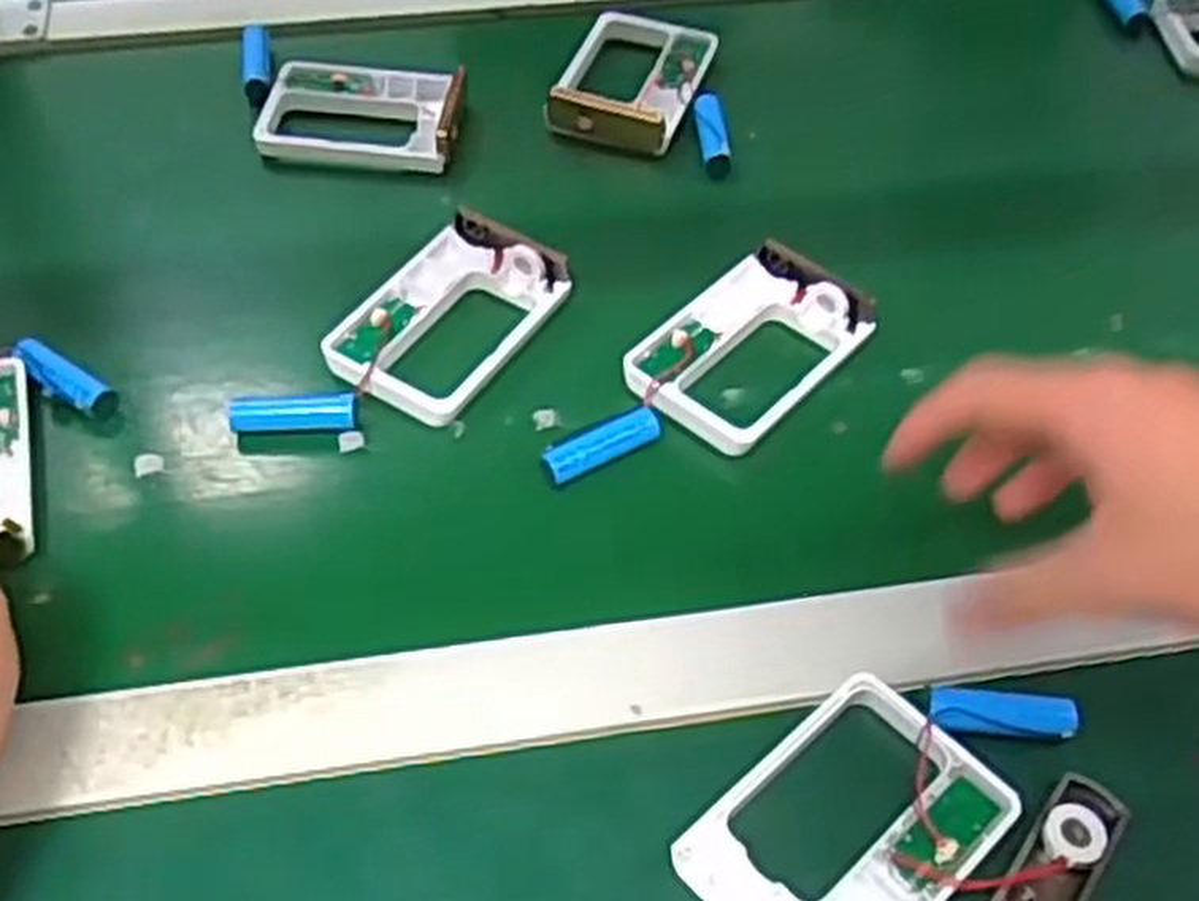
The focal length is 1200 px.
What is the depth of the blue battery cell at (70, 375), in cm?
49.6
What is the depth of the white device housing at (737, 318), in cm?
51.0
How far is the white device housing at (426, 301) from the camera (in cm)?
51.6
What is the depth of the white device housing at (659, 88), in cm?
63.3
